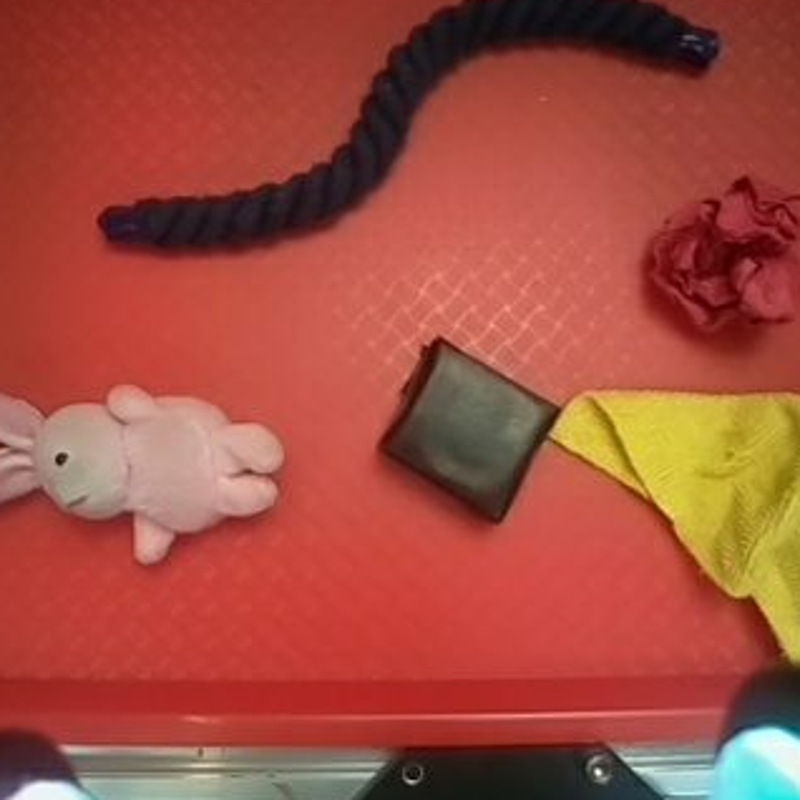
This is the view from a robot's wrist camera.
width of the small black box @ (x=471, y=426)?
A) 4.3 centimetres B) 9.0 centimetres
A) 4.3 centimetres
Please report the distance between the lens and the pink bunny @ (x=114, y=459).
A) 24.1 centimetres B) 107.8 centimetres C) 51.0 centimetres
A) 24.1 centimetres
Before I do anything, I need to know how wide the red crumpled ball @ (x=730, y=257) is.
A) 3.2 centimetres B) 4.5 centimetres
B) 4.5 centimetres
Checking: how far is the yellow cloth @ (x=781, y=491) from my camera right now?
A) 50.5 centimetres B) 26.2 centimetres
B) 26.2 centimetres
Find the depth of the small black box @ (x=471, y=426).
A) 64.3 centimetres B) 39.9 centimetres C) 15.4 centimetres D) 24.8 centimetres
D) 24.8 centimetres
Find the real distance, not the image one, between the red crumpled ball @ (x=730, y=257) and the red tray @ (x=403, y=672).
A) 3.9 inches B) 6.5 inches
B) 6.5 inches
